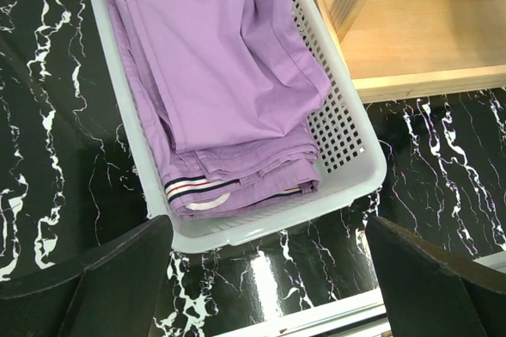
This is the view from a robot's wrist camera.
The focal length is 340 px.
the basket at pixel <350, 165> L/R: right
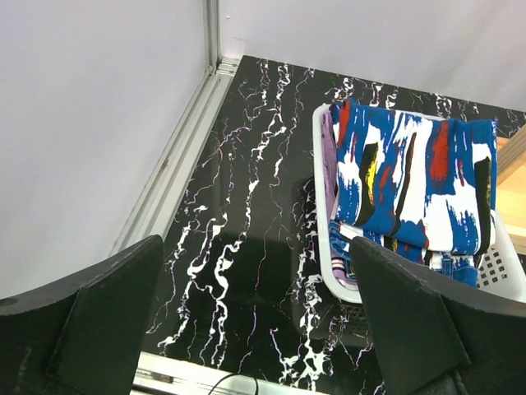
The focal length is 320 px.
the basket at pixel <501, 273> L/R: right
